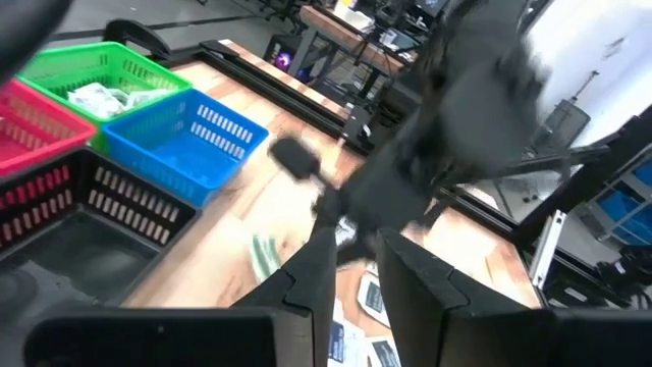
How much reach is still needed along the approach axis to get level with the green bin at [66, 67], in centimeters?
27.6 centimeters more.
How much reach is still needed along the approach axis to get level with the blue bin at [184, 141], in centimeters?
31.1 centimeters more.
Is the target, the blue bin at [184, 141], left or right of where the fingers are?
Left for the blue bin at [184, 141].
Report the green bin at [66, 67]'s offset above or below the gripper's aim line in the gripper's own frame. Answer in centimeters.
Move the gripper 5.6 centimeters up.
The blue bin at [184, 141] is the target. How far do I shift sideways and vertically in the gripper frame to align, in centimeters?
Go 19.1 centimeters left and 3.2 centimeters down.
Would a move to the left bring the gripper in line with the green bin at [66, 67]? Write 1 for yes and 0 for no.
1
